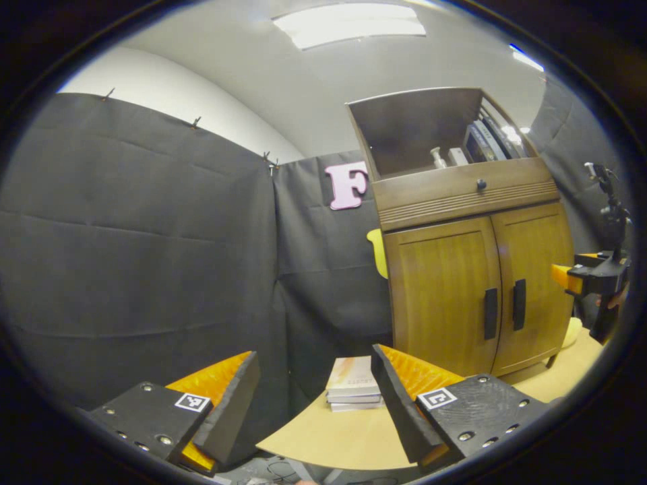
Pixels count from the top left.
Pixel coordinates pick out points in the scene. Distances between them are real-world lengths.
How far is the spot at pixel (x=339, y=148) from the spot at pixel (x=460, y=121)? approx 2532 millimetres
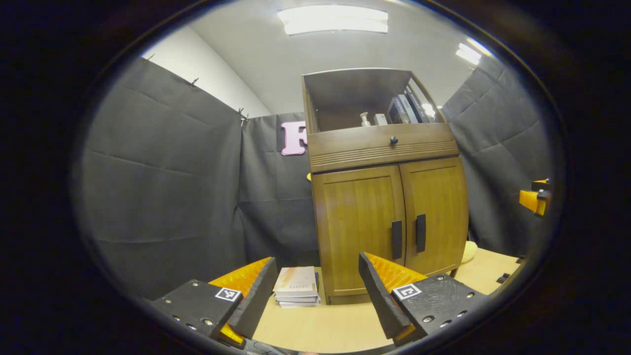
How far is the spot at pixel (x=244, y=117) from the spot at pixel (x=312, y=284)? approx 1539 millimetres
